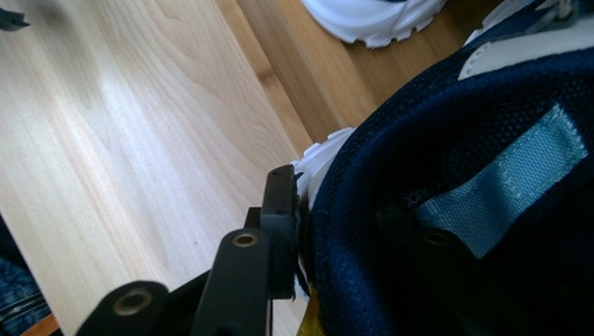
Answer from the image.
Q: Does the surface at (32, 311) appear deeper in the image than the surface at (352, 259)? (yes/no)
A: Yes.
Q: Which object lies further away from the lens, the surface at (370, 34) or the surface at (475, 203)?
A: The surface at (370, 34).
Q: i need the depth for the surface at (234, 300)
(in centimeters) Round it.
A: Roughly 5 cm.
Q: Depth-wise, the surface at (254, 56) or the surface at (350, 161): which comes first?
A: The surface at (350, 161).
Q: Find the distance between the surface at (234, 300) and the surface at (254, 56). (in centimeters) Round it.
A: Roughly 33 cm.
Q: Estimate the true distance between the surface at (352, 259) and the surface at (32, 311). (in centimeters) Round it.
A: Roughly 45 cm.
